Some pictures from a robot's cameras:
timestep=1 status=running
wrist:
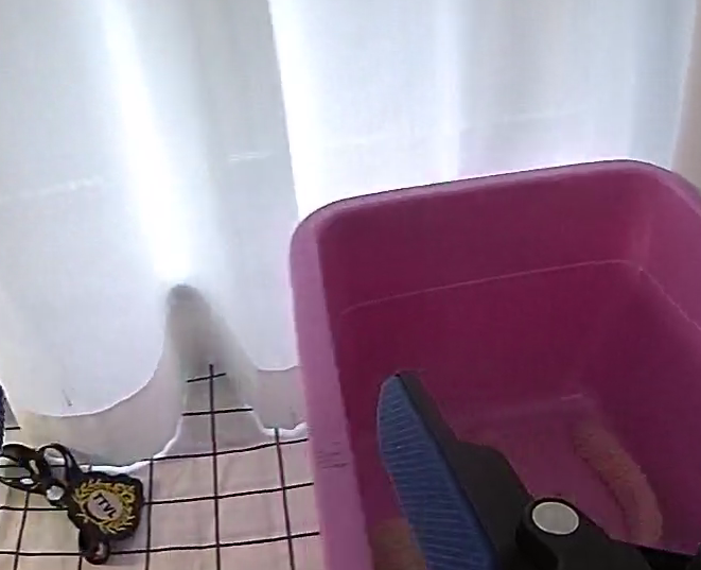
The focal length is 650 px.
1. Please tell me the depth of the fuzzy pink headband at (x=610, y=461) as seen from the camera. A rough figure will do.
0.42 m.
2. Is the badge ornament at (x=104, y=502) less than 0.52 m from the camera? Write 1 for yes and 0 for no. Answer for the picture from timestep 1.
1
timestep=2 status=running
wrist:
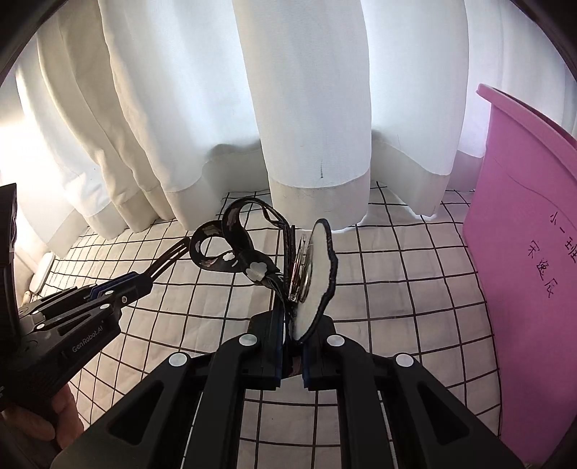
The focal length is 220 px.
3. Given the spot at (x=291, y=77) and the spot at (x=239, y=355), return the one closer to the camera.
The spot at (x=239, y=355).
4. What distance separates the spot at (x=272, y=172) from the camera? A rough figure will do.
0.23 m.
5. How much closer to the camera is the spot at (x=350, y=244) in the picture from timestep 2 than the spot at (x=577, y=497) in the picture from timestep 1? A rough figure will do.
0.17 m.
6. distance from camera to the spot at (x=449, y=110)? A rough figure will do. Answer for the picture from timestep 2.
0.14 m.
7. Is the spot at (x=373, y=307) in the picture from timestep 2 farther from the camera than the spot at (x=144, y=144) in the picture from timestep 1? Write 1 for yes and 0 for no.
0
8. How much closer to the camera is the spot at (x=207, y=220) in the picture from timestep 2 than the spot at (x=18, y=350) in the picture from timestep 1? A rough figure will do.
0.05 m.
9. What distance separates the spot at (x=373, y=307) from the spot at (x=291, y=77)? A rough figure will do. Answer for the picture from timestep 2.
0.21 m.
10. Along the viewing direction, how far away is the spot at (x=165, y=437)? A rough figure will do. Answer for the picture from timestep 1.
0.47 m.
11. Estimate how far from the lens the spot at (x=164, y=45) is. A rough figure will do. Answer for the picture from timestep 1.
0.31 m.
